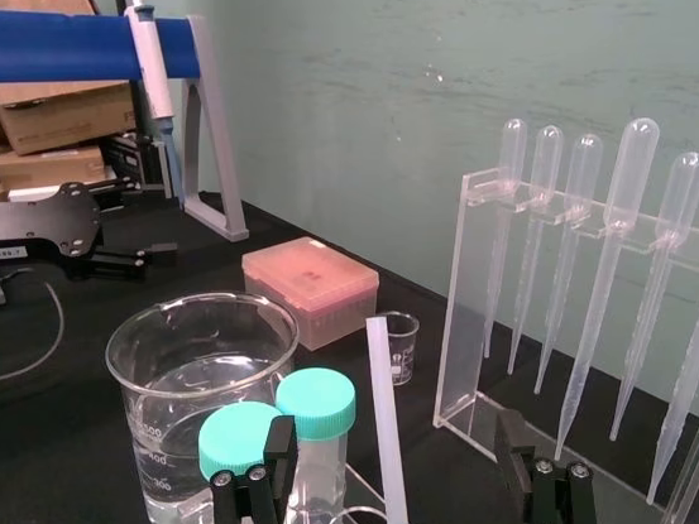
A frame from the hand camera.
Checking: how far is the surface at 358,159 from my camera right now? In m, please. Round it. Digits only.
1.00

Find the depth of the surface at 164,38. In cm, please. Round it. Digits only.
59

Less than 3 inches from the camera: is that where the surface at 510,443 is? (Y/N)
N

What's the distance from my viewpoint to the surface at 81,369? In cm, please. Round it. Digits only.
42

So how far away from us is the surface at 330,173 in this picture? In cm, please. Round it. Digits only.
109

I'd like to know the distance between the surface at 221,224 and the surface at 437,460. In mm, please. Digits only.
465

